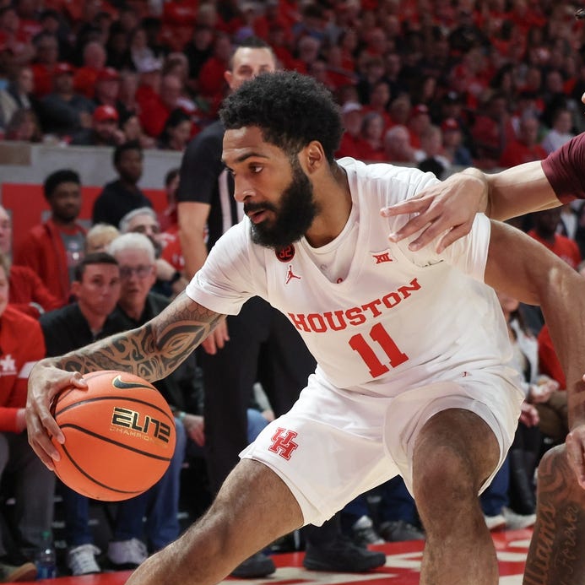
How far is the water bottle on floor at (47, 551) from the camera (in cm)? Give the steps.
Opposite edges: (43, 531), (47, 579)
Physical span ≈ 23.2 cm
Apparent span = √((47 - 43)² + (579 - 531)²) = 48 px
Focal length ≈ 2330 px
Depth = focal length × physical span / apparent span = 2330 × 23.2 / 48 = 1126.2 cm
